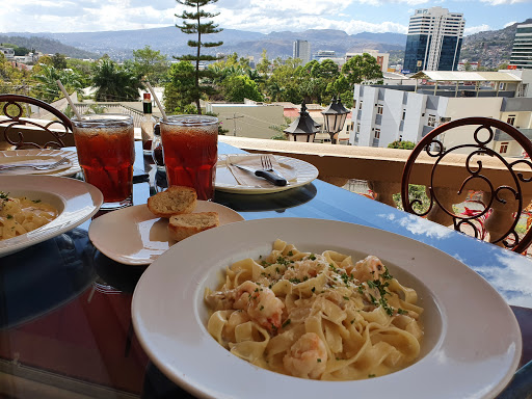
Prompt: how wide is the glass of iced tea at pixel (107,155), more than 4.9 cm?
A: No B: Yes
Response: B

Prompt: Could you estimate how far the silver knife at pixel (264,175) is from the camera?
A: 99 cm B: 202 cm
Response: A

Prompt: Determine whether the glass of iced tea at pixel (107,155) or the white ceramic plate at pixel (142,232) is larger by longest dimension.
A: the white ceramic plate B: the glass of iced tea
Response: A

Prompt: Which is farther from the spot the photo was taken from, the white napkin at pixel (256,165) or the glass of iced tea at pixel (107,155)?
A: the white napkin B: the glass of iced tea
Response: A

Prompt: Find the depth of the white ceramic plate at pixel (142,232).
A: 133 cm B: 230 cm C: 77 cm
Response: C

